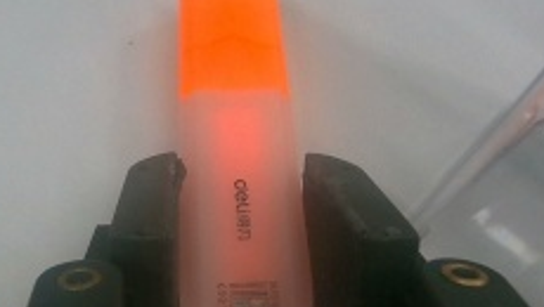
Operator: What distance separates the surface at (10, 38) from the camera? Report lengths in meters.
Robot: Close to 0.129 m.
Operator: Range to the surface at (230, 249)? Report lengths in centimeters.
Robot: 8.3 cm, roughly.
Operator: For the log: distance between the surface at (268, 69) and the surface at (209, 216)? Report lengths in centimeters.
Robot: Best guess: 3.2 cm.
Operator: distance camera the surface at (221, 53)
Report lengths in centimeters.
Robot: Around 10.1 cm.
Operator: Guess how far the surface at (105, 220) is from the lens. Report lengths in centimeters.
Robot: The surface at (105, 220) sits about 10.6 cm away.
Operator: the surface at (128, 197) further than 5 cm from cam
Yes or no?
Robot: yes
